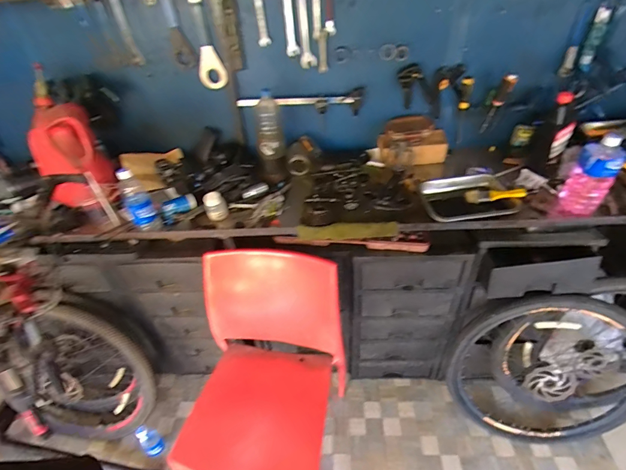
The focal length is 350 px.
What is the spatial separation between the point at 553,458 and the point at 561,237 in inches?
33.24

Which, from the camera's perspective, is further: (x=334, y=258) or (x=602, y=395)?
(x=602, y=395)

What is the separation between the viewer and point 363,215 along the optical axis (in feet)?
3.388

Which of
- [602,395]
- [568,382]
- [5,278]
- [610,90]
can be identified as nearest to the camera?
[5,278]

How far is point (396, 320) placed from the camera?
1.262m

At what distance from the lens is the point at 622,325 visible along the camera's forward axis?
1.088 m

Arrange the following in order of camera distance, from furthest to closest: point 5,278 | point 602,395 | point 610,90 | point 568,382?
point 602,395
point 568,382
point 610,90
point 5,278

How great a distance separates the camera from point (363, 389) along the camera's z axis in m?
1.512

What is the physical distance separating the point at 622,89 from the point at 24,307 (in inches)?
64.38

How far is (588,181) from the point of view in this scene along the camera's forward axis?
919 millimetres

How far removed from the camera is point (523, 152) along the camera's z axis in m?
1.180

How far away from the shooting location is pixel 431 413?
1411mm

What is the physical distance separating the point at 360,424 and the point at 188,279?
0.897 metres

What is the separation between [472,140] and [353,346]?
0.894 m

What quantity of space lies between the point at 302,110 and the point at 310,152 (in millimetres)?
140

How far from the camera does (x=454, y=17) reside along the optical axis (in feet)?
3.291

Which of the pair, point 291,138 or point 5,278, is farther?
point 291,138

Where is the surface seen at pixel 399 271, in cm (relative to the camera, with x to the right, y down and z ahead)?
(27.2, 11.5, 110.1)

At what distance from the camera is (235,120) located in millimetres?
1218

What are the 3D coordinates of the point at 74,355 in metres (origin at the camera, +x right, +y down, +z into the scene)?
(-0.969, 0.491, 1.417)

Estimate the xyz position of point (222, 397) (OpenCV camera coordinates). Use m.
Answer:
(-0.283, 0.507, 1.086)

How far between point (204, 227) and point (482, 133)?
100.0 centimetres

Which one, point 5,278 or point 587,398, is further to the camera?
point 587,398
